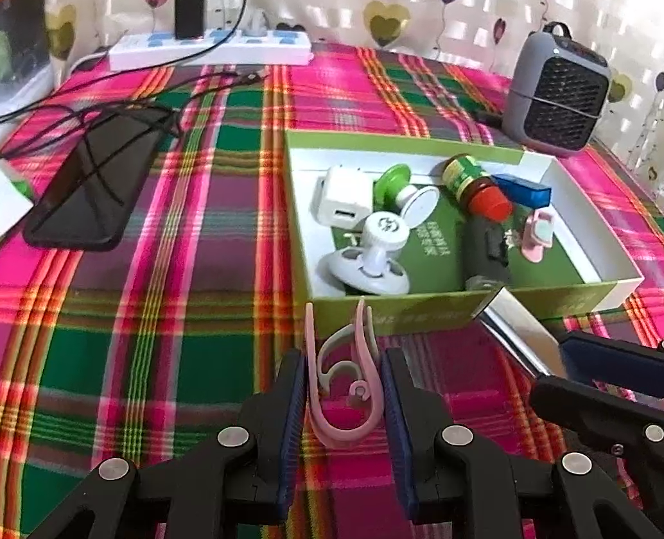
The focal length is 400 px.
> Pixel <243, 436> — depth (m)? Answer in a sentence.
The camera is 0.079m from pixel <243, 436>.
> Taking pixel <390, 384> as the reference, how far behind it is the pink clip at <340, 387> in depth (m)? Tell me briefly.
About 0.025m.
> Not the pixel distance, the real one: how far is the pink clip at <340, 387> from the white charger at <341, 205> (m)? Tell me briefly.
Just about 0.138m.
> does pixel <552, 67> sit closer to the lens than the plaid cloth at <135, 336> does
nope
